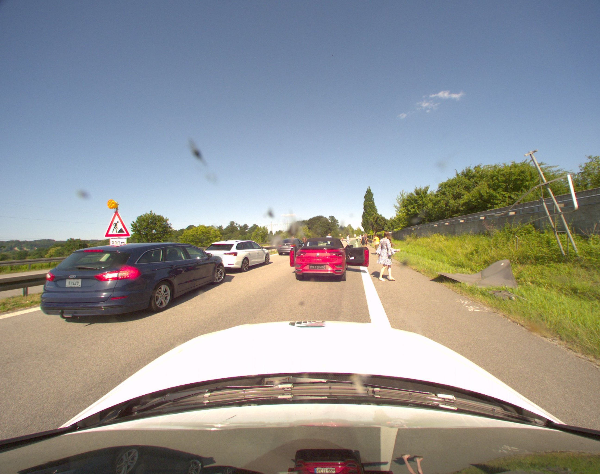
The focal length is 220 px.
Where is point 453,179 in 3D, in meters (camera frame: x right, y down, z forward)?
(13.13, -4.88, 19.69)

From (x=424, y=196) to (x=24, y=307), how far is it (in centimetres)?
3173

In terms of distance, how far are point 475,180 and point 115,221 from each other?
24494 millimetres

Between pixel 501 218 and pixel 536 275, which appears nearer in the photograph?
pixel 536 275

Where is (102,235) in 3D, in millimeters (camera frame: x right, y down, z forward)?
(-7468, -18, 8310)

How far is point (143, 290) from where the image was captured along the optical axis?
4.37 meters

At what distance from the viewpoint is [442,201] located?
1940cm

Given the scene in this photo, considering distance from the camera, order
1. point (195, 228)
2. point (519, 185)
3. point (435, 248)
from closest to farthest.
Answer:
point (519, 185) → point (435, 248) → point (195, 228)

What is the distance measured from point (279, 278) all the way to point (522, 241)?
9736mm

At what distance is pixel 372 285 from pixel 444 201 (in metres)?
16.4

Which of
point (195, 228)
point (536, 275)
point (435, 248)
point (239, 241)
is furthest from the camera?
point (195, 228)

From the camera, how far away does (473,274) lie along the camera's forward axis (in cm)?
877

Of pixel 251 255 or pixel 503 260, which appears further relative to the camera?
pixel 251 255

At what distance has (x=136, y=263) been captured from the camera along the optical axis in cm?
431

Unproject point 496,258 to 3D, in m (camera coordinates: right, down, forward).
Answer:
(8.14, 0.95, 9.51)

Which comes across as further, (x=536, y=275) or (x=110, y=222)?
(x=110, y=222)

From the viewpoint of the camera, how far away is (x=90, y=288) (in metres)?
3.93

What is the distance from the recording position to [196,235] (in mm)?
45307

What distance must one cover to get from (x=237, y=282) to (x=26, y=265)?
21.6 meters

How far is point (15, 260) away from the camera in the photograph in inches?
563

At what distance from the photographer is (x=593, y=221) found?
743 cm

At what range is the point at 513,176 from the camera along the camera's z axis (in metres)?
13.2

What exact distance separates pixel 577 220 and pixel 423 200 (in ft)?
67.6
